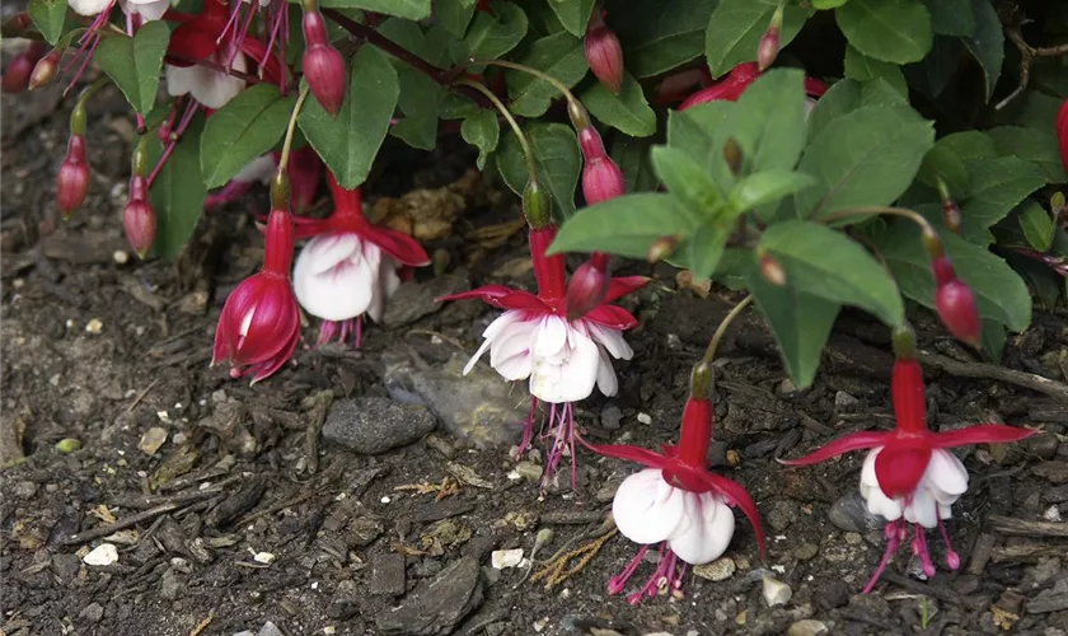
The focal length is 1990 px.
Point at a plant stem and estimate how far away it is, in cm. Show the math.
Position in the image: (511, 122)
Edges: (469, 80), (537, 179)
Size in the image = sqrt((537 - 469)^2 + (179 - 80)^2) = 120 px
Physical size: about 3.2 cm
Distance from the camera = focal length * physical size / size in the image = 1990 * 3.2 / 120 = 53.1 cm
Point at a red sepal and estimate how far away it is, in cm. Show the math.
Position in the image: (842, 447)
Edges: (781, 462), (891, 433)
Size in the image = sqrt((891 - 781)^2 + (462 - 433)^2) = 114 px
Physical size: about 2.8 cm
Distance from the camera = focal length * physical size / size in the image = 1990 * 2.8 / 114 = 48.9 cm
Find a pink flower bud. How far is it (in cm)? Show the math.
Position in the image: (323, 65)
Edges: (310, 12), (335, 116)
Size in the image = sqrt((335 - 310)^2 + (116 - 12)^2) = 107 px
Physical size: about 2.7 cm
Distance from the camera = focal length * physical size / size in the image = 1990 * 2.7 / 107 = 50.2 cm
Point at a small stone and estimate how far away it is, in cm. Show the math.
Position in the image: (376, 424)
Edges: (323, 425), (436, 422)
Size in the image = sqrt((436 - 323)^2 + (425 - 422)^2) = 113 px
Physical size: about 3.4 cm
Distance from the camera = focal length * physical size / size in the image = 1990 * 3.4 / 113 = 59.9 cm
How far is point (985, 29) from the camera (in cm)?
56.8
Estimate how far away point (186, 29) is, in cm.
58.5
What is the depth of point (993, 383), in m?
0.577
